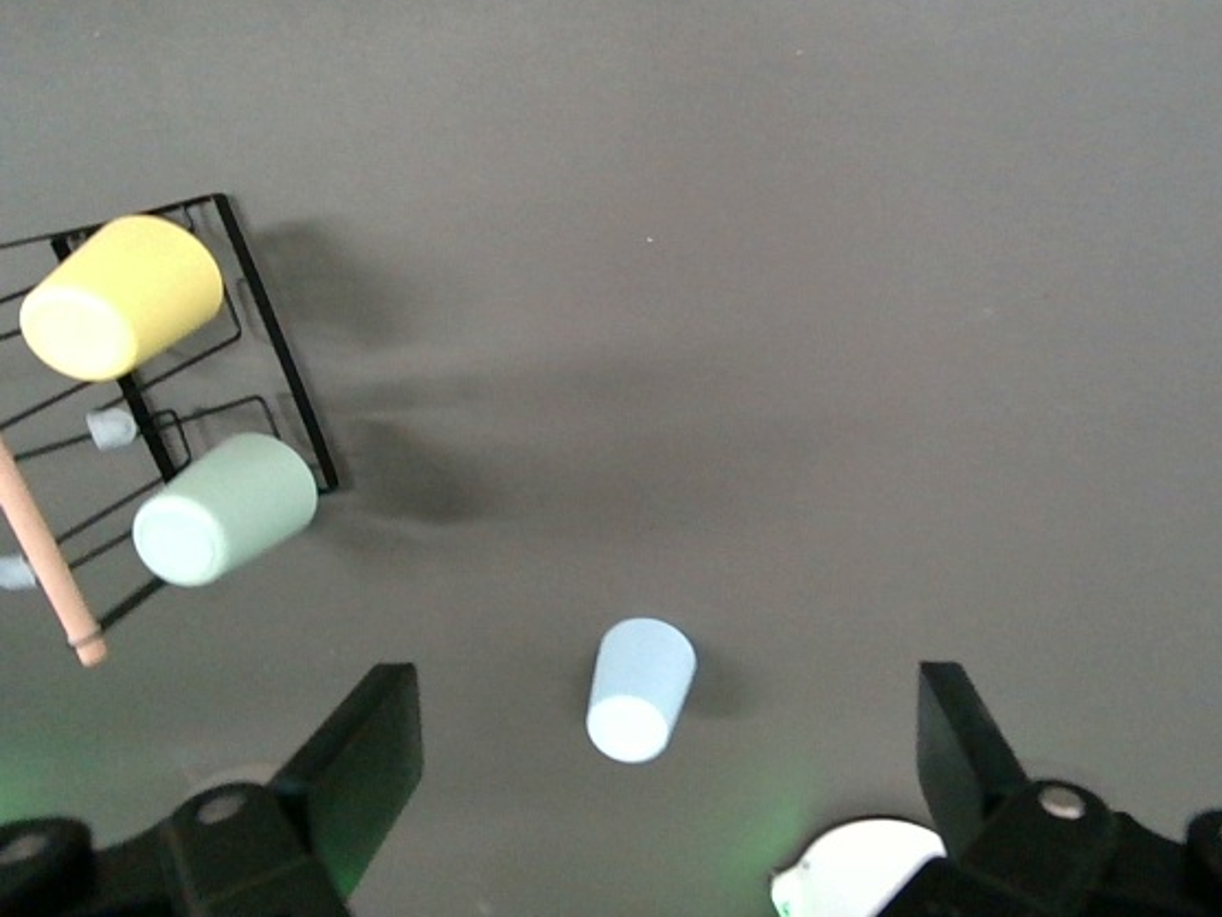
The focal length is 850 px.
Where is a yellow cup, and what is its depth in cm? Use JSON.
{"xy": [143, 281], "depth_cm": 47.4}
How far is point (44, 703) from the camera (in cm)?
75.0
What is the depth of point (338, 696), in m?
0.715
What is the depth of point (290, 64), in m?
0.543
